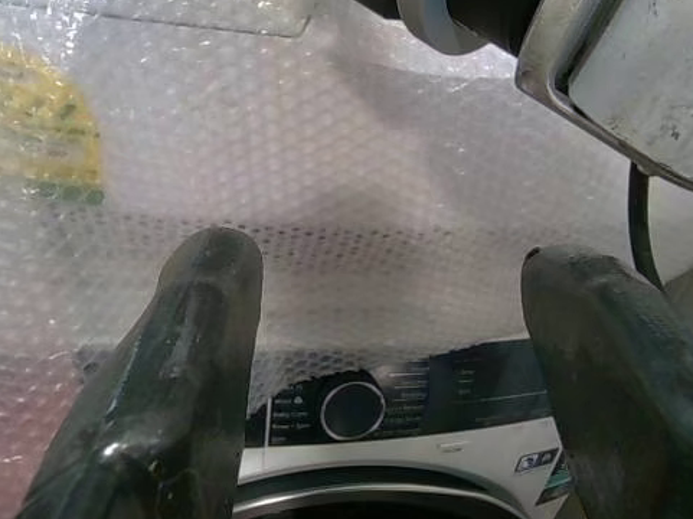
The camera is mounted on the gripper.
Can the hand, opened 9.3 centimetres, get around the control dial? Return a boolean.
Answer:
True
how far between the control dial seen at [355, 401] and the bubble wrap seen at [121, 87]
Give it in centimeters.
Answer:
As the crow flies, the control dial seen at [355, 401] to the bubble wrap seen at [121, 87] is 28.2 centimetres.
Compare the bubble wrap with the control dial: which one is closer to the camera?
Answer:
Weighing the bubble wrap against the control dial for camera distance, the nearer is the bubble wrap.
